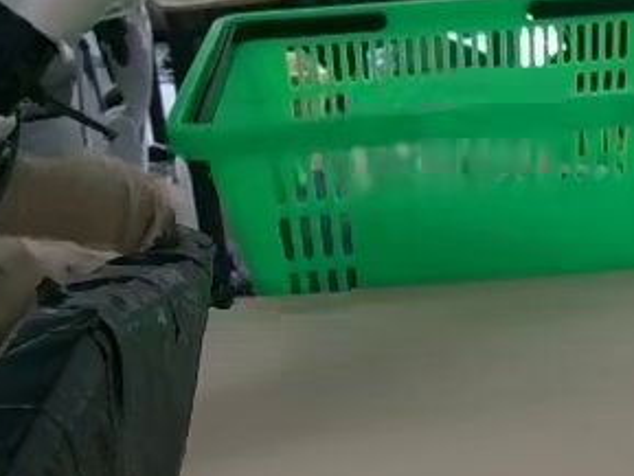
What's the camera depth reading for the surface at (18, 27)?
=> About 35 centimeters.
What's the camera depth reading for the surface at (632, 229)?
=> About 52 centimeters.
What's the camera depth reading for the surface at (86, 400)?
=> About 7 centimeters.
What's the camera depth reading for the surface at (450, 187)?
=> About 50 centimeters.
What's the camera depth reading for the surface at (428, 36)?
=> About 74 centimeters.
What's the camera depth reading for the surface at (569, 31)?
=> About 73 centimeters.
